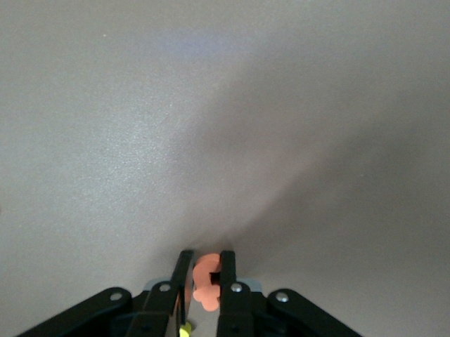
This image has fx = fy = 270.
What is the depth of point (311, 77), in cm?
14.4
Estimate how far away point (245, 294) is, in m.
0.114
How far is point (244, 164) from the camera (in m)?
0.151
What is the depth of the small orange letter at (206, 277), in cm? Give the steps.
True span ≈ 3.0 cm
Edges: (205, 309), (207, 254)
Apparent span = √((207 - 205)² + (309 - 254)²) = 55 px
Distance from the camera = focal length · true span / apparent span = 270 · 3.0 / 55 = 14.7 cm
